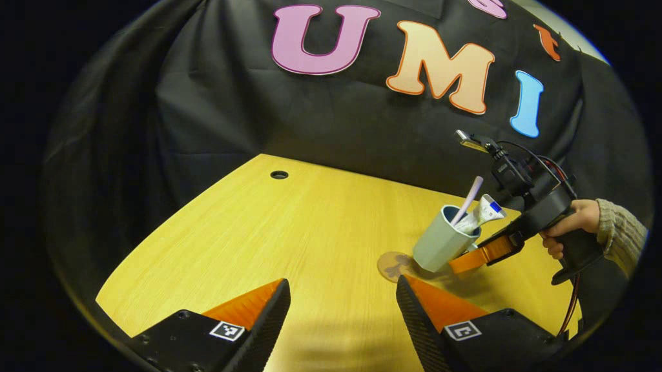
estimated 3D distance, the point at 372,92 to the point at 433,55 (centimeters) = 24.9
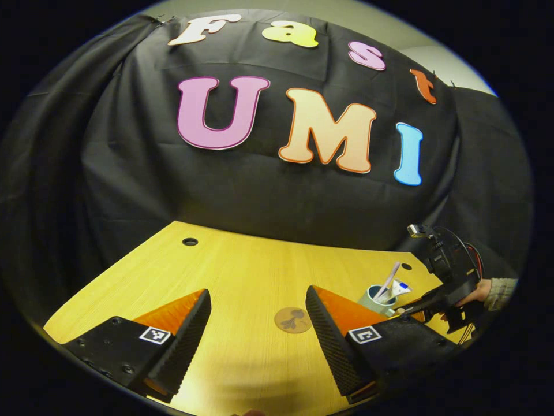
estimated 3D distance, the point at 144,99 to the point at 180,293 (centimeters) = 73.1
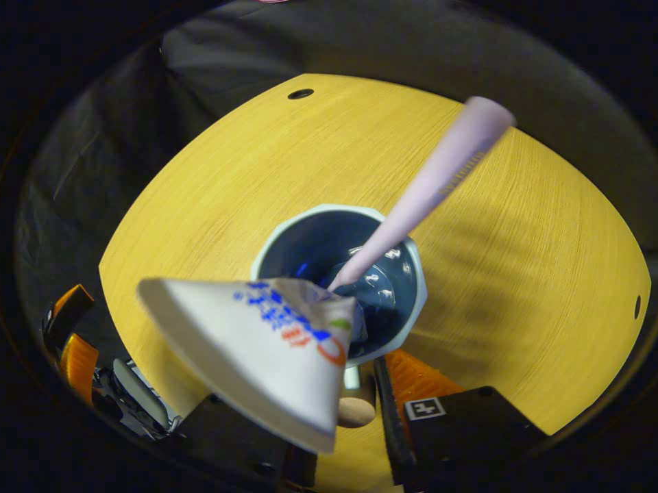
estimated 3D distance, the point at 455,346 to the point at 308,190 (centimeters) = 22.2
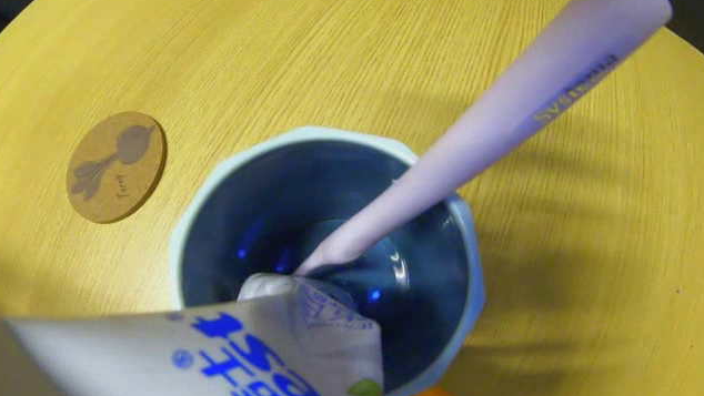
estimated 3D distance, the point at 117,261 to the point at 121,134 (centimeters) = 9.2
